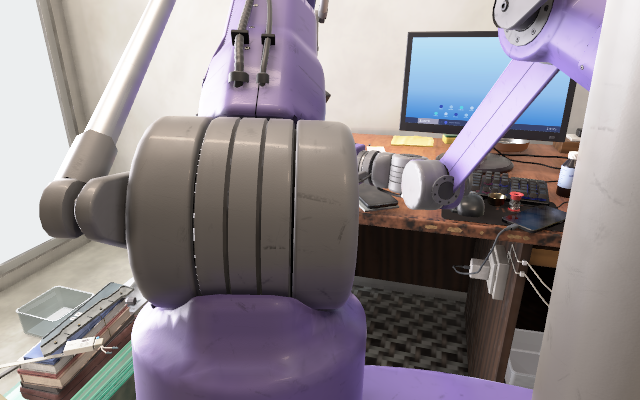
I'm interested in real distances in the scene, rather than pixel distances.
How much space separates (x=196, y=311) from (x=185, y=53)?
1820mm

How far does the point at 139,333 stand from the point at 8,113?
1.991m

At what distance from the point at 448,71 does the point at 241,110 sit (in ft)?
3.406

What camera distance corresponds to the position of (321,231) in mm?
194

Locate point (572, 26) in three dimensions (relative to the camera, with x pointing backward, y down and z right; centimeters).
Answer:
(-34.6, -14.8, 21.5)

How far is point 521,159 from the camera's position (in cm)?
129.3

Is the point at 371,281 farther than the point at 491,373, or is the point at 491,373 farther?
the point at 371,281

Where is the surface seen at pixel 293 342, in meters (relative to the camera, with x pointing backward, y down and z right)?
(-0.211, 0.074, -0.014)

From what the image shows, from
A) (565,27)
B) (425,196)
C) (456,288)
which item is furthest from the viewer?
(456,288)

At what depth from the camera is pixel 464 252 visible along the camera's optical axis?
1674 mm

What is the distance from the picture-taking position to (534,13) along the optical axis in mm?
380

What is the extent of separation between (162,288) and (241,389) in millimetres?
63

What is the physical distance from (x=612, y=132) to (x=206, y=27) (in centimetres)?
184.5

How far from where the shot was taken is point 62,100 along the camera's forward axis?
1.956m

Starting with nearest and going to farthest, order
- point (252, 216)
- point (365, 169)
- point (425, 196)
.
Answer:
1. point (252, 216)
2. point (425, 196)
3. point (365, 169)

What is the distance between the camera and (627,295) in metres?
0.125

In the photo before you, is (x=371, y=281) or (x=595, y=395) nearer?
(x=595, y=395)

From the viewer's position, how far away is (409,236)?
5.634 ft

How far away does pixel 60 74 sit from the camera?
1932mm

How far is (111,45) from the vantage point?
188.5 centimetres

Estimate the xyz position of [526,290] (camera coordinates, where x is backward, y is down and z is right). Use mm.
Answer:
(-1422, 317, 723)

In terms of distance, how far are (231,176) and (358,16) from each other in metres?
1.528
